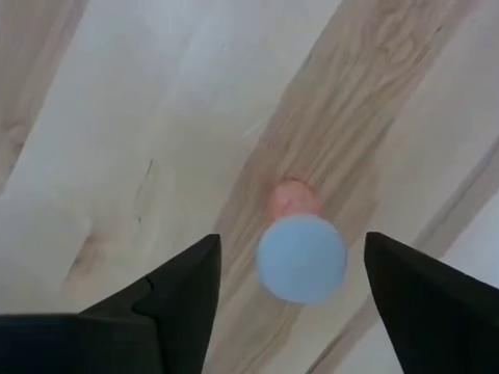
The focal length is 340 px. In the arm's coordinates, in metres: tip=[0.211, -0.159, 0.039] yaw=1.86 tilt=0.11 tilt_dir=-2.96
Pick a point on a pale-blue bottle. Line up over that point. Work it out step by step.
Pale-blue bottle: at (301, 258)
Going straight down, the gripper lands at: (293, 249)
Offset right in the picture ≈ 0.002 m
Offset up in the picture ≈ 0.002 m
Picture right, in the arm's axes = (cos(yaw), sin(yaw)) = (cos(1.86), sin(1.86)) = (-0.285, 0.958)
Picture up, in the arm's axes = (-sin(yaw), cos(yaw)) = (-0.958, -0.285)
Move = offset right · picture right + offset up · picture up = 0.002 · (-0.285, 0.958) + 0.002 · (-0.958, -0.285) = (-0.002, 0.001) m
Goal = tip + move = (0.211, -0.159) + (-0.002, 0.001) = (0.209, -0.158) m
Distance to move = √((-0.002)² + 0.001²) = 0.002 m
Lined up already (within 0.02 m)? 0.002 < 0.02, so yes
